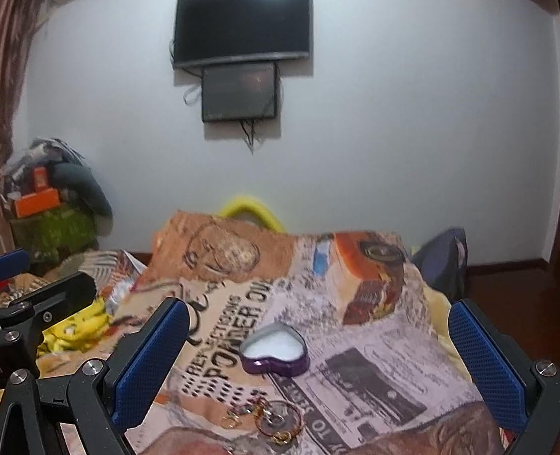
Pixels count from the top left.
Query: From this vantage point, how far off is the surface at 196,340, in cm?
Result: 49.4 centimeters
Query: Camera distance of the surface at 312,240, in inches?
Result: 41.9 inches
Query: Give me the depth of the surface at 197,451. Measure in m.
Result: 0.267 meters
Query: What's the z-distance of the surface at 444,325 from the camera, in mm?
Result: 577 millimeters
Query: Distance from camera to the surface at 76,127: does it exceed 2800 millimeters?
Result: no
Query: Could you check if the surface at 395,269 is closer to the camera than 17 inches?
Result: no
